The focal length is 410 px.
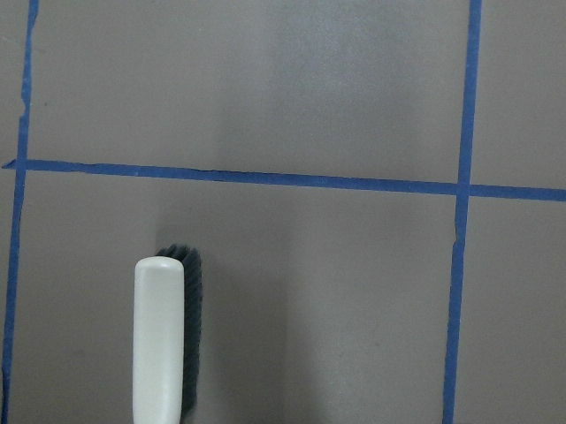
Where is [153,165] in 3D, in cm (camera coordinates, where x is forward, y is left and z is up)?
(37.4, 11.9, 4.1)

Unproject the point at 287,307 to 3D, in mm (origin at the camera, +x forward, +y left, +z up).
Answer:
(362, -3, -86)

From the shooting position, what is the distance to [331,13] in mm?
360

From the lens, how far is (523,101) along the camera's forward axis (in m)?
0.345

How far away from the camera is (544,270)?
0.343 meters

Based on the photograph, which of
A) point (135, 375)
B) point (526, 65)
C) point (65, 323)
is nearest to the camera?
point (135, 375)

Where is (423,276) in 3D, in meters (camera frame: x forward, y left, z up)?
(0.352, -0.120, -0.056)

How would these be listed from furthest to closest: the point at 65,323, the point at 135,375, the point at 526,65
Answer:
the point at 65,323
the point at 526,65
the point at 135,375

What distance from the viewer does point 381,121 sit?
1.167 feet

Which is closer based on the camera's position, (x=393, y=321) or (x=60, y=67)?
(x=393, y=321)

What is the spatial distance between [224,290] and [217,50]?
0.216m

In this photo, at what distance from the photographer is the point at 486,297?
0.347 metres

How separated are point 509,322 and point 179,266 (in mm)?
278

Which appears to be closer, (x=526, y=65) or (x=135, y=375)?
(x=135, y=375)

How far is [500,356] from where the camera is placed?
1.135 ft

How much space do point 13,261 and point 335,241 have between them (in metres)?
0.303

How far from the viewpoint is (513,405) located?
0.344m

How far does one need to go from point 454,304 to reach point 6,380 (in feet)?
1.372

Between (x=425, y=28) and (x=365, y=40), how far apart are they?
52mm

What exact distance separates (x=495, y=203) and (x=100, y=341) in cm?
37.3

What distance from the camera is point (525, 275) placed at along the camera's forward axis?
0.345m

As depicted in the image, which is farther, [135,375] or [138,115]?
[138,115]

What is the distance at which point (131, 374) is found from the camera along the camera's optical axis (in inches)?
14.74
